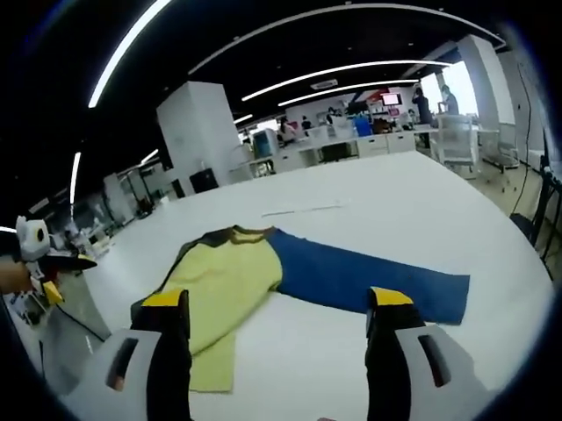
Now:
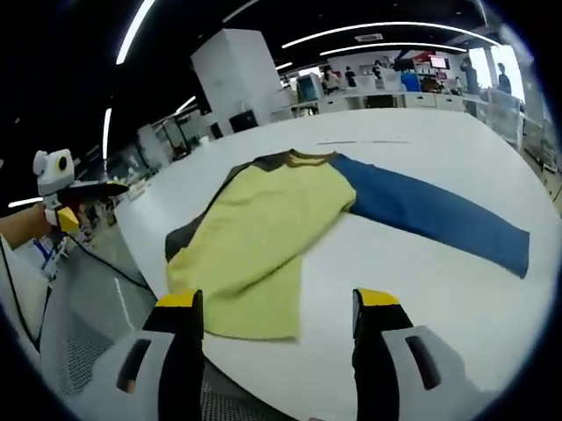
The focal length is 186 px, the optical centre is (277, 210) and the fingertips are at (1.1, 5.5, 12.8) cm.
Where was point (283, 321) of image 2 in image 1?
[220, 380]
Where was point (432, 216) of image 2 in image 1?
[354, 287]
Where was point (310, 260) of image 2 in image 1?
[242, 334]
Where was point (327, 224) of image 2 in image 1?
[257, 303]
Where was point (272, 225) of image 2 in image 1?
[214, 303]
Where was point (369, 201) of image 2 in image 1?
[294, 279]
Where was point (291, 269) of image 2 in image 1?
[227, 342]
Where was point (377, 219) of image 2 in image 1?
[299, 297]
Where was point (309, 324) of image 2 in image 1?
[242, 380]
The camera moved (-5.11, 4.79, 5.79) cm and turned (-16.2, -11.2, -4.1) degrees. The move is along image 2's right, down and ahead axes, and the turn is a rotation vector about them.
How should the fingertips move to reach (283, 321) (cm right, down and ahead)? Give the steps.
Match in image 1: (220, 380)
Lens distortion: too large to triangulate
Depth by eye ≈ 15.5 cm
Right of the camera ≈ 0.6 cm
Down from the camera ≈ 10.6 cm
Offset = (right, down, depth) - fingertips = (0.6, 10.6, 15.5) - (1.1, 5.5, 12.8) = (-0.5, 5.1, 2.7) cm
If I closed now, would that point be between the fingertips? no
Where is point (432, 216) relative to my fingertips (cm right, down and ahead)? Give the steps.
Match in image 1: (354, 287)
Lens distortion: too large to triangulate
Depth by eye ≈ 18.3 cm
Right of the camera ≈ 20.6 cm
Down from the camera ≈ 0.7 cm
Offset = (right, down, depth) - fingertips = (20.6, 0.7, 18.3) - (1.1, 5.5, 12.8) = (19.5, -4.8, 5.5) cm
If I closed now, would that point be between the fingertips? no
